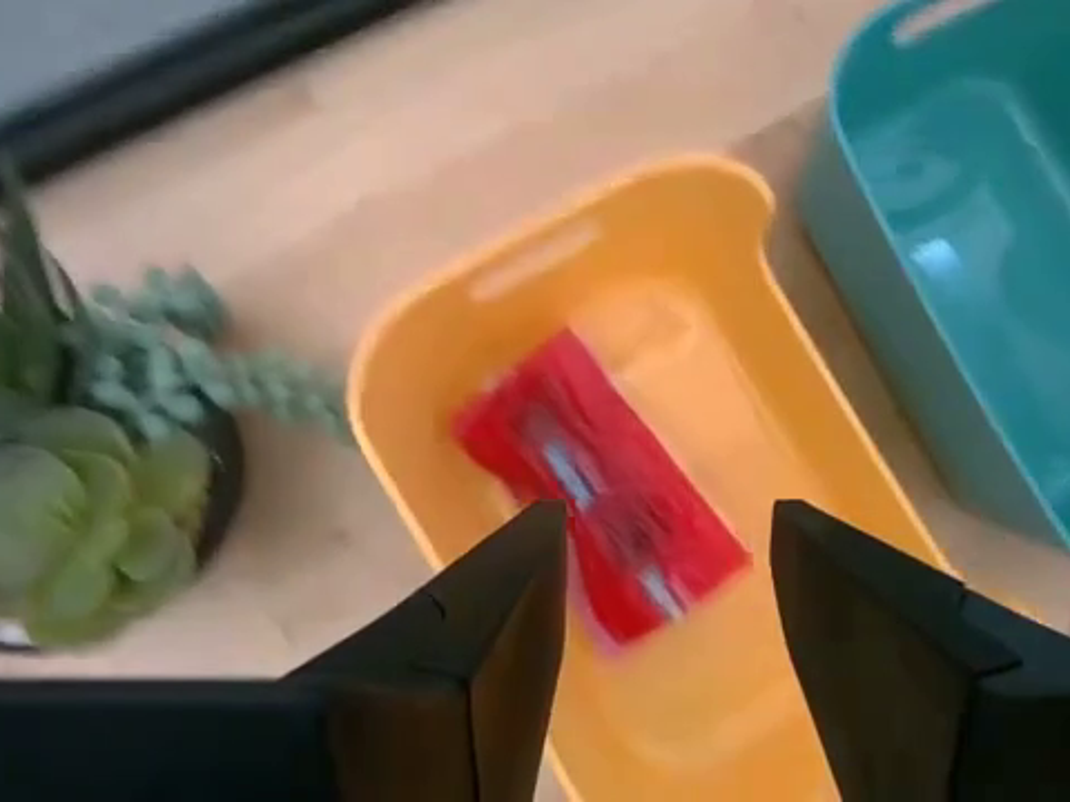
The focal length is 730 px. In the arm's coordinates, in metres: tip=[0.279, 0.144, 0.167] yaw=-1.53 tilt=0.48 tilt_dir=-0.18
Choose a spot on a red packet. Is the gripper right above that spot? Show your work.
Red packet: at (600, 484)
Where the gripper would land: (598, 511)
Error right in the image ~ 0.000 m
Error up in the image ~ 0.010 m
Image right, in the arm's axes = (cos(yaw), sin(yaw)) = (cos(-1.53), sin(-1.53)) = (0.041, -0.999)
Image up, in the arm's axes = (-sin(yaw), cos(yaw)) = (0.999, 0.041)
Move = error right * image right + error up * image up = 0.000 * (0.041, -0.999) + 0.010 * (0.999, 0.041) = (0.010, 0.000) m
New position = tip + move = (0.279, 0.144) + (0.010, 0.000) = (0.289, 0.144) m
Distance to move = sqrt(0.010**2 + 0.000**2) = 0.010 m
Lined up (within 0.02 m)? 0.010 < 0.02, so yes
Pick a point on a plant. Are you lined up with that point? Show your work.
Plant: at (54, 424)
Where the gripper would land: (598, 511)
Error right in the image ~ -0.156 m
Error up in the image ~ 0.026 m
Image right, in the arm's axes = (cos(yaw), sin(yaw)) = (cos(-1.53), sin(-1.53)) = (0.041, -0.999)
Image up, in the arm's axes = (-sin(yaw), cos(yaw)) = (0.999, 0.041)
Move = error right * image right + error up * image up = -0.156 * (0.041, -0.999) + 0.026 * (0.999, 0.041) = (0.020, 0.157) m
New position = tip + move = (0.279, 0.144) + (0.020, 0.157) = (0.299, 0.301) m
Distance to move = sqrt(0.020**2 + 0.157**2) = 0.158 m
Lined up (within 0.02 m)? 0.158 >= 0.02, so no
